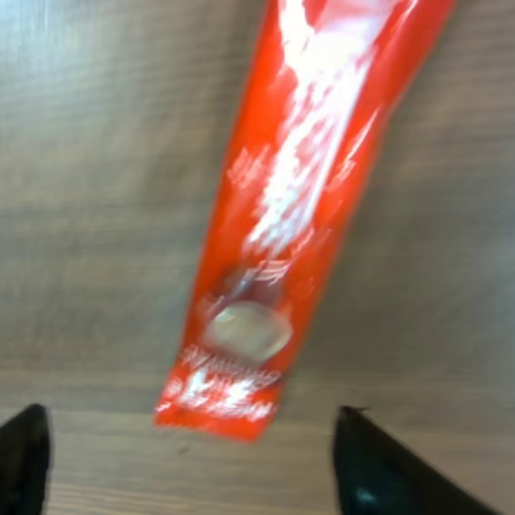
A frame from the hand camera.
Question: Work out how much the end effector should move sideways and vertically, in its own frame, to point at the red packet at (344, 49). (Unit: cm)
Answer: 2.5 centimetres right; 7.1 centimetres up

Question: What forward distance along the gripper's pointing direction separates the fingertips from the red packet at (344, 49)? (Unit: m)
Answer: 0.011 metres

